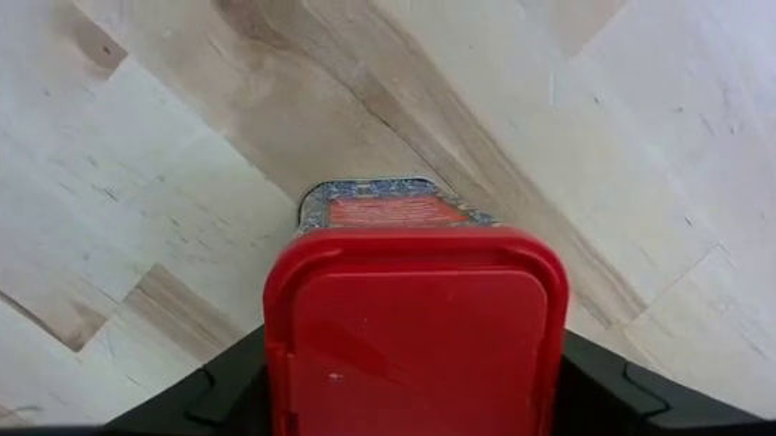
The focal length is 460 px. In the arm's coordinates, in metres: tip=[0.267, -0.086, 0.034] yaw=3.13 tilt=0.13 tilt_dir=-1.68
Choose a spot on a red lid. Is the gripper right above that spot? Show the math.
Red lid: at (412, 355)
Going straight down, the gripper lands at: (408, 330)
Offset right in the image ~ -0.004 m
Offset up in the image ~ 0.011 m (measured parallel to the ground, though from here the point appears below the landing spot)
Image right, in the arm's axes = (cos(yaw), sin(yaw)) = (cos(3.13), sin(3.13)) = (-1.000, 0.012)
Image up, in the arm's axes = (-sin(yaw), cos(yaw)) = (-0.012, -1.000)
Move = offset right * image right + offset up * image up = -0.004 * (-1.000, 0.012) + 0.011 * (-0.012, -1.000) = (0.004, -0.011) m
Target = tip + move = (0.267, -0.086) + (0.004, -0.011) = (0.271, -0.097) m
Distance to move = sqrt(0.004**2 + (-0.011)**2) = 0.012 m
Lined up (within 0.02 m)? 0.012 < 0.02, so yes
